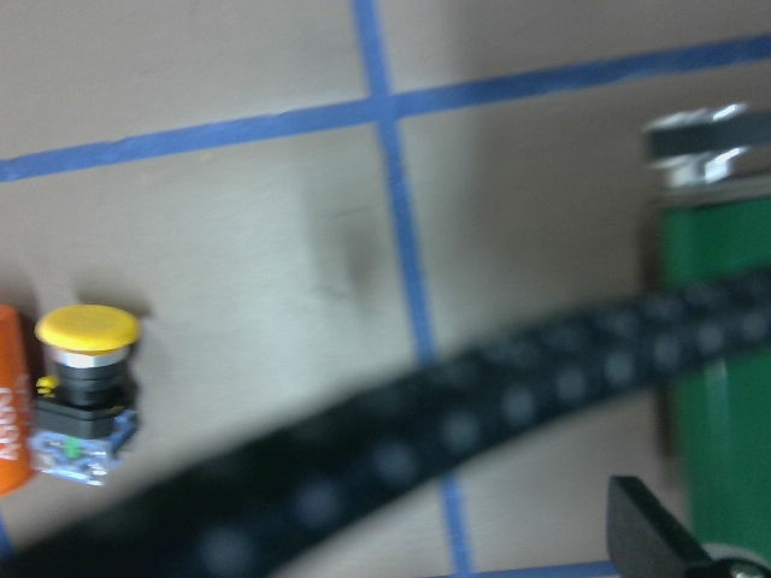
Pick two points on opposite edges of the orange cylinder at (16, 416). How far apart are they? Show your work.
Actual size: about 8.2 cm
Edge pixels: (16, 312), (16, 488)
Apparent size = 488 - 312 = 176 px
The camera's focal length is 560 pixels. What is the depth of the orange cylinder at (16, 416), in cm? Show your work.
Depth = focal length * actual size / apparent size = 560 * 8.2 / 176 = 26.1 cm
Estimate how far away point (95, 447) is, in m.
0.252
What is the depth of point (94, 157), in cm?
24.5
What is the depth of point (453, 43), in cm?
22.6
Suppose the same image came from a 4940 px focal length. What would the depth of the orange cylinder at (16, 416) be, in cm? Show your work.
Depth = focal length * actual size / apparent size = 4940 * 8.2 / 176 = 230.2 cm
